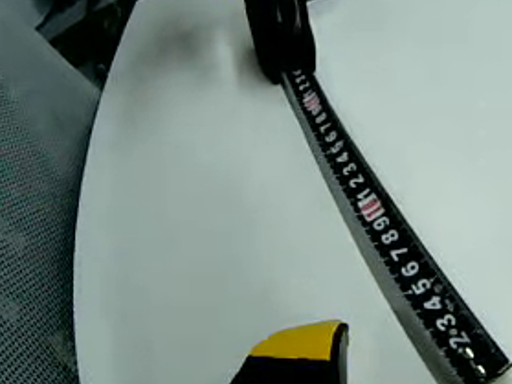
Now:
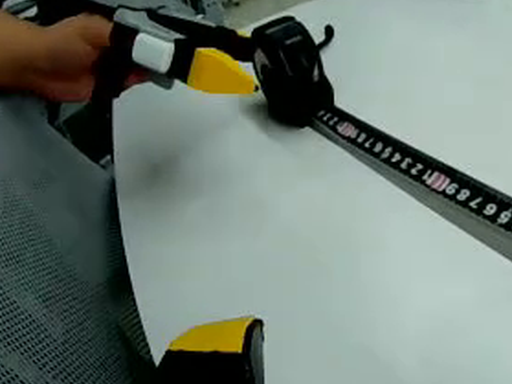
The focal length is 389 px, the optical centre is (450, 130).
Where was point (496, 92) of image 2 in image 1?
[503, 94]
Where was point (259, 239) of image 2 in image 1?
[184, 209]
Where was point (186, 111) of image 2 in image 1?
[186, 31]
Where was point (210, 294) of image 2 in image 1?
[127, 254]
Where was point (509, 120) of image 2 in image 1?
[500, 139]
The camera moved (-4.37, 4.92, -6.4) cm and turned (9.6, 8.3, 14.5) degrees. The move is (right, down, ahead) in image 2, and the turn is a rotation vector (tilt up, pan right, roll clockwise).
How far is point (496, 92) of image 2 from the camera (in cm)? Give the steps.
Same point in image 1: (503, 94)
Lens distortion: small
Without the rotation = (503, 94) rotated by (-9.6, -8.3, -14.5) degrees = (444, 154)
Shift in y = 154 − 92 = 62 px
Pixels from centre = 154 − 130 = 24 px
Depth = (focal length × move down − pixels from centre × move ahead) / shift = (389 × 4.92 − 24 × (-6.4)) / 62 = (1913.88 − (-153.6)) / 62 = 2067.48 / 62 = 33.3 cm
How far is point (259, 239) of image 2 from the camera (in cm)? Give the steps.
Same point in image 1: (184, 209)
Lens distortion: too large to triangulate
Depth by eye ≈ 21.7 cm
